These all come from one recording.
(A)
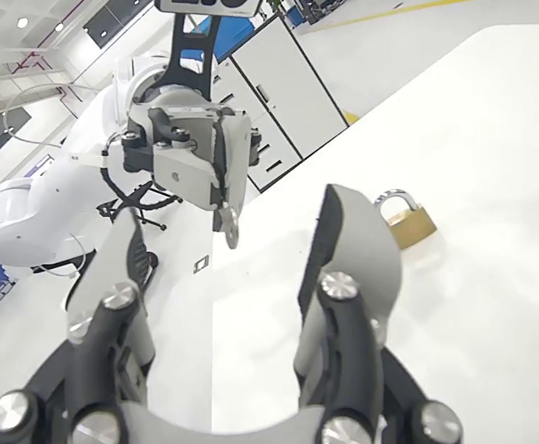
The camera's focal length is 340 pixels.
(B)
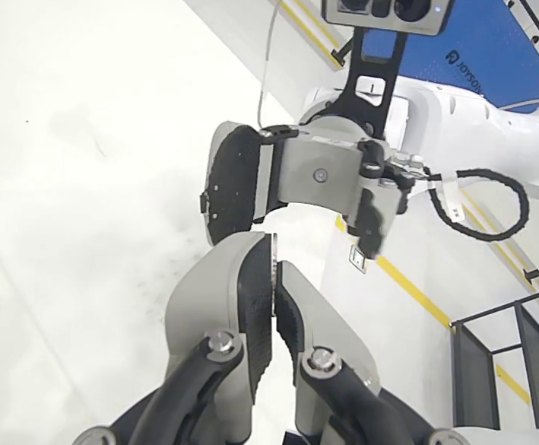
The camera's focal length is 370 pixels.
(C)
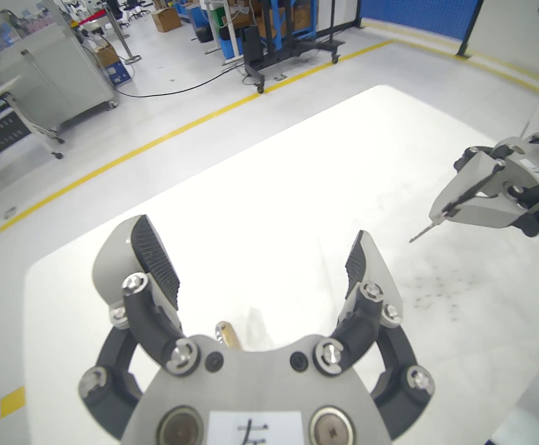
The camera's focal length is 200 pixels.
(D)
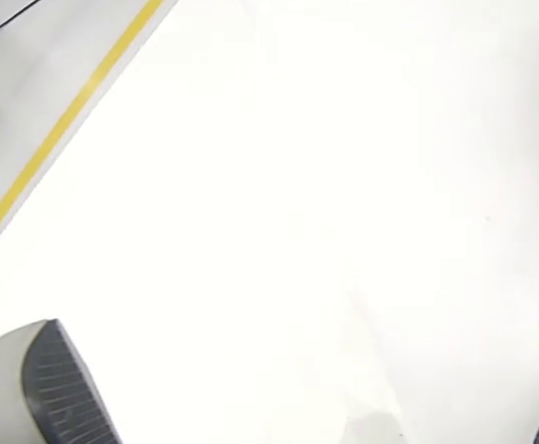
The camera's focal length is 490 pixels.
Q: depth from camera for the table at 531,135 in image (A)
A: 362 millimetres.
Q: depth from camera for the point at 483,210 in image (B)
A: 3617 millimetres.
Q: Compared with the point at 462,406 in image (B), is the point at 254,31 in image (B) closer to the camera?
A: No.
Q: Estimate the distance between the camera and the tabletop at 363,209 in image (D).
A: 265 millimetres.
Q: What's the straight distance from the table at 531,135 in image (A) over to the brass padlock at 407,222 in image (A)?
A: 153 millimetres.
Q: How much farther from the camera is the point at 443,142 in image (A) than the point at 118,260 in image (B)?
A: 128 millimetres.
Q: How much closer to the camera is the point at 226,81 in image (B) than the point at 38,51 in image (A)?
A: 4254 millimetres.
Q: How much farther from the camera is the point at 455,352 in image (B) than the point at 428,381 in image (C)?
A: 2047 millimetres.
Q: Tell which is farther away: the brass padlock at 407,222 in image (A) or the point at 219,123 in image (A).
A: The brass padlock at 407,222 in image (A).
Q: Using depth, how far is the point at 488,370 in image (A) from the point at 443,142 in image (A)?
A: 286 millimetres.
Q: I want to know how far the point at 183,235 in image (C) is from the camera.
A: 372 millimetres.
